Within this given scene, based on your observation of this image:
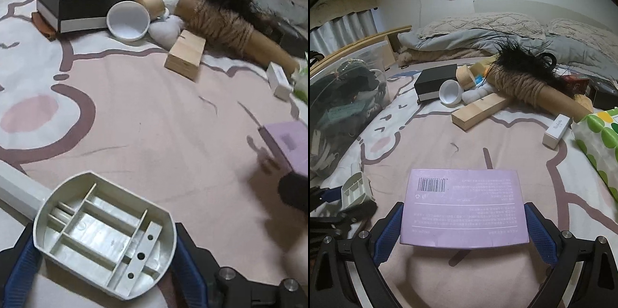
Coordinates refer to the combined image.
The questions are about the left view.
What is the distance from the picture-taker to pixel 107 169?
13.8cm

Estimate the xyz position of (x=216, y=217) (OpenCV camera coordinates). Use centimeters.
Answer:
(3.8, 3.7, 13.3)

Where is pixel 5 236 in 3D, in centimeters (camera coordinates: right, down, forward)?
(-7.6, 4.3, 9.7)

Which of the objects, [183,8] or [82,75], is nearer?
[82,75]

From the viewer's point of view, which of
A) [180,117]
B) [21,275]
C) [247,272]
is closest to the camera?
[21,275]

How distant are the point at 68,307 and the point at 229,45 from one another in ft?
1.089

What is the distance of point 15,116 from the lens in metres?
0.150

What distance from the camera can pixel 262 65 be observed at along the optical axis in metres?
0.298

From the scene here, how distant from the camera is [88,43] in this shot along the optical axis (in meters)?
0.234

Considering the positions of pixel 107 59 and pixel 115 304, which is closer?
pixel 115 304

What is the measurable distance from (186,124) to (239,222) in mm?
82

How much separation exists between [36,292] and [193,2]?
1.093ft

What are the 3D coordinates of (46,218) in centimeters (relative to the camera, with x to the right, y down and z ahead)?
(-5.0, 3.1, 9.9)

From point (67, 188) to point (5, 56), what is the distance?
0.198m

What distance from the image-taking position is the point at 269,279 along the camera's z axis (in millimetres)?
114

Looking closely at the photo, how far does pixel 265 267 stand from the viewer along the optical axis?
11.8 cm

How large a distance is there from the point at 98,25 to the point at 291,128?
0.766ft

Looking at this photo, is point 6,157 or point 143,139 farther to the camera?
point 143,139

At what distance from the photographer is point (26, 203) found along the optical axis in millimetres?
99

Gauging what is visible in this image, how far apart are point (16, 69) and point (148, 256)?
0.207 m

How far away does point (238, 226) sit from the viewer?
13.2 centimetres

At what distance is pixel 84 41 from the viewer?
235 millimetres

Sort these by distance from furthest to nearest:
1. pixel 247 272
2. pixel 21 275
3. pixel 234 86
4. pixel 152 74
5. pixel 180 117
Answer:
pixel 234 86, pixel 152 74, pixel 180 117, pixel 247 272, pixel 21 275
